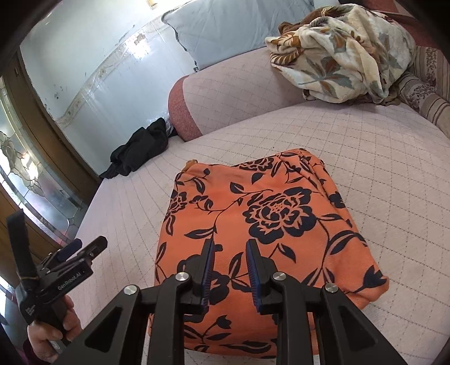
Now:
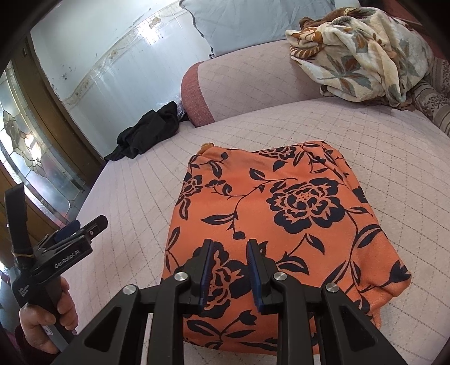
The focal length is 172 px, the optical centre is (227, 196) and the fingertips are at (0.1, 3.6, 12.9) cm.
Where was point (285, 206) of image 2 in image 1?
[260, 218]
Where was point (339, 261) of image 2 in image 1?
[310, 268]
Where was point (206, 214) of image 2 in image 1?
[189, 229]
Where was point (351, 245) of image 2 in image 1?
[323, 253]
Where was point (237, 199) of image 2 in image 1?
[216, 213]
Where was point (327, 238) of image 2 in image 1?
[299, 247]
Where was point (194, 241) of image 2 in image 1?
[178, 254]
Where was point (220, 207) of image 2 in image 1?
[201, 222]
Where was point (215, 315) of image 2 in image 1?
[197, 319]
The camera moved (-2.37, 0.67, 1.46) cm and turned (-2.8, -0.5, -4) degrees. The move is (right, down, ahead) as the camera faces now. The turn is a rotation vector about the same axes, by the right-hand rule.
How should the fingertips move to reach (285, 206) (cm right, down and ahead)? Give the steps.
In image 1: (260, 218)
Lens distortion: too large to triangulate
Depth by eye ≈ 16.5 cm
Right of the camera ≈ 5.8 cm
Down from the camera ≈ 1.0 cm
Offset = (right, down, depth) − fingertips = (5.8, 1.0, 16.5) − (0.1, 3.6, 12.9) = (5.7, -2.6, 3.6) cm
Would closing now pinch that exact spot? no
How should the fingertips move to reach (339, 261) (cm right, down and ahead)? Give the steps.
In image 1: (310, 268)
Lens distortion: too large to triangulate
Depth by eye ≈ 11.0 cm
Right of the camera ≈ 8.9 cm
Down from the camera ≈ 5.2 cm
Offset = (right, down, depth) − fingertips = (8.9, 5.2, 11.0) − (0.1, 3.6, 12.9) = (8.8, 1.6, -1.9) cm
Would closing now pinch that exact spot? no
